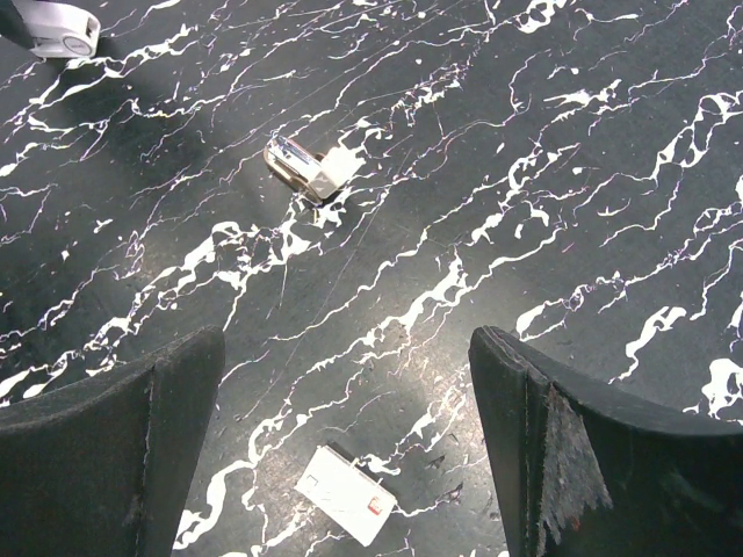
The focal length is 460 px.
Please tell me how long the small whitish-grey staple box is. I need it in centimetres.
approximately 5 cm
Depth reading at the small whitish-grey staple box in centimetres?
approximately 27 cm
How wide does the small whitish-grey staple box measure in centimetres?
approximately 3 cm
